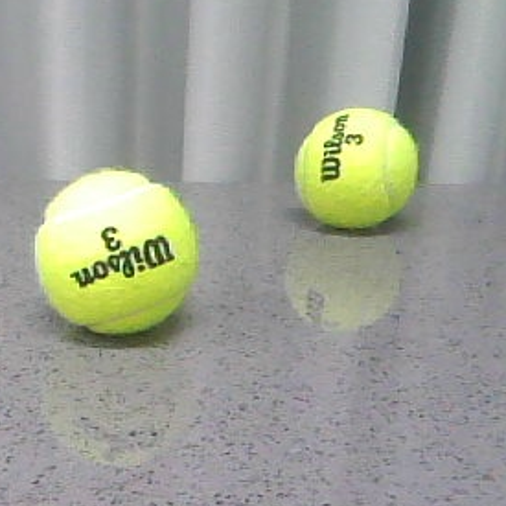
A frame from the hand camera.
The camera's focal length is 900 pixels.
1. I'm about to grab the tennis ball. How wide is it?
2.6 inches
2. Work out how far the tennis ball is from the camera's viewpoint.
13.8 inches
